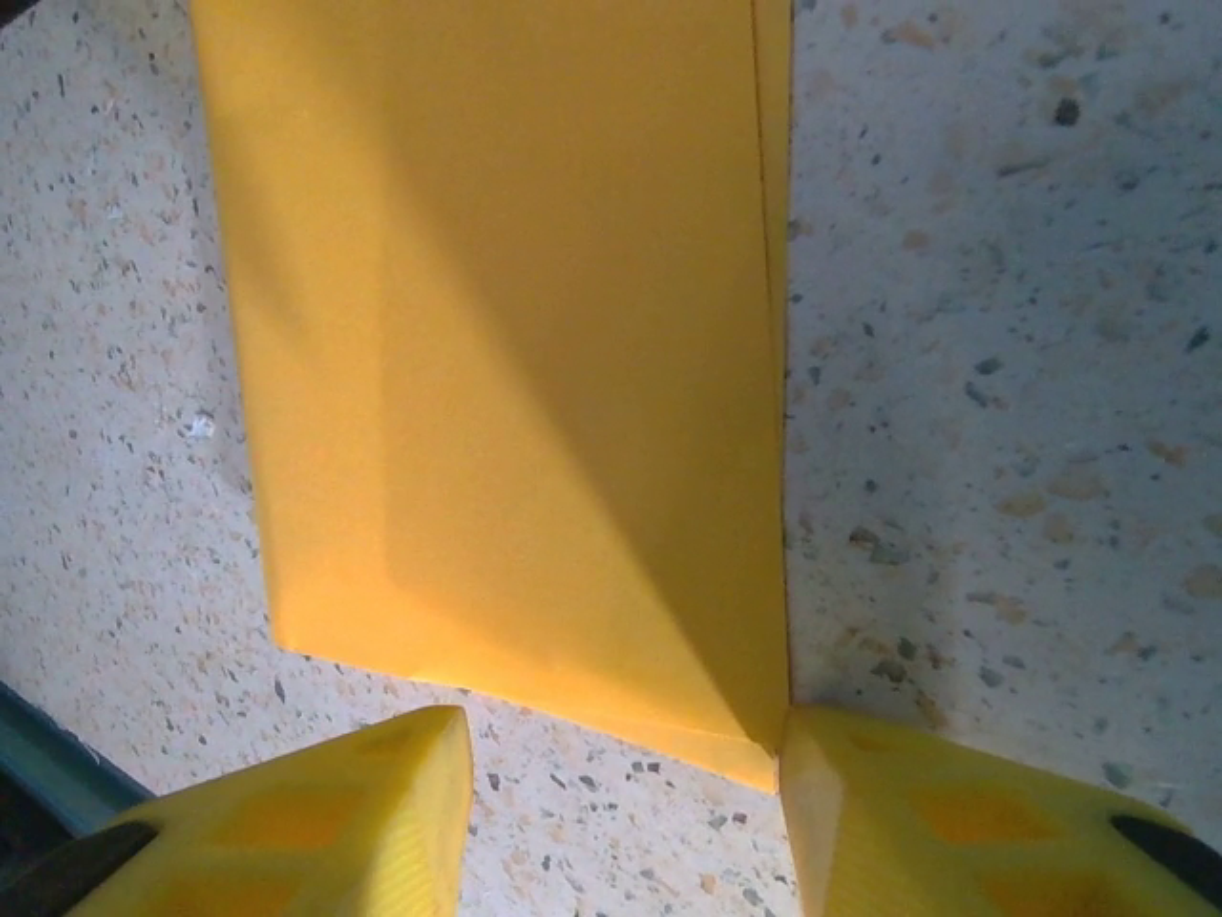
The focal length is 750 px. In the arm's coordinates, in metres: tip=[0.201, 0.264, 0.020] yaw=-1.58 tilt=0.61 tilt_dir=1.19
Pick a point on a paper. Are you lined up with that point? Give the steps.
Paper: at (503, 249)
Where the gripper would land if it went straight down: (666, 704)
Offset right in the picture ≈ -0.023 m
Offset up in the picture ≈ 0.061 m
Picture right, in the arm's axes = (cos(yaw), sin(yaw)) = (cos(-1.58), sin(-1.58)) = (-0.009, -1.000)
Picture up, in the arm's axes = (-sin(yaw), cos(yaw)) = (1.000, -0.009)
Move = offset right × picture right + offset up × picture up = -0.023 × (-0.009, -1.000) + 0.061 × (1.000, -0.009) = (0.061, 0.022) m
Goal = tip + move = (0.201, 0.264) + (0.061, 0.022) = (0.262, 0.286) m
Length of the move = √(0.061² + 0.022²) = 0.065 m
Lined up (within 0.02 m)? 0.065 ≥ 0.02, so no
